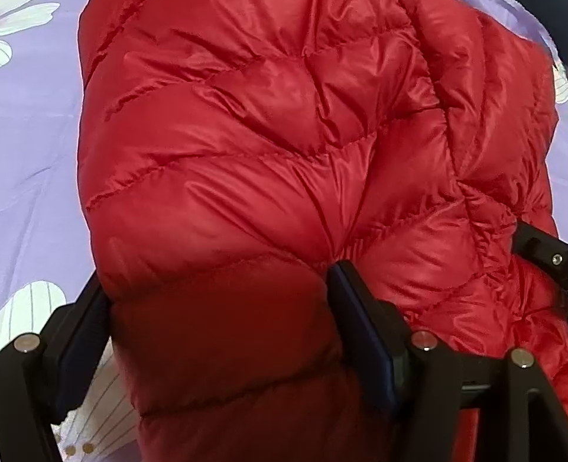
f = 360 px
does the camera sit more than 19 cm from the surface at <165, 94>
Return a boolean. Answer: false
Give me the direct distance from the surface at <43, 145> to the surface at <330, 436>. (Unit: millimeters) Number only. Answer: 244
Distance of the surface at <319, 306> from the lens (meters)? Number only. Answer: 0.108
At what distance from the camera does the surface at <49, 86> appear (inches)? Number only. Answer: 9.1
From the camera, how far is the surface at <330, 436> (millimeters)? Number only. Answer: 87
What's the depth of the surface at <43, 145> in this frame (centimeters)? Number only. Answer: 20.7
